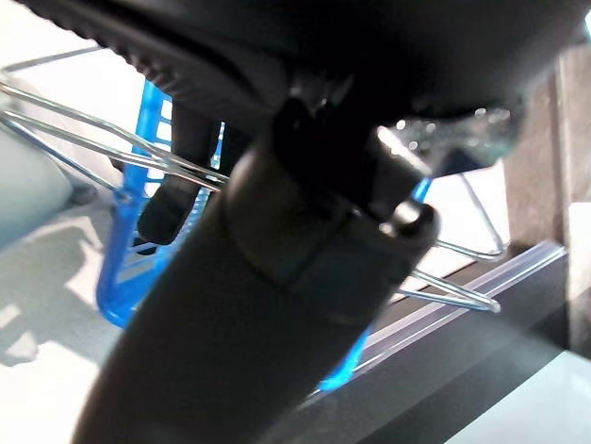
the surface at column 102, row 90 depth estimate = 19.3 in.
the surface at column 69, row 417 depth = 19.0 in.
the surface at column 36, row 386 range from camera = 18.3 in.
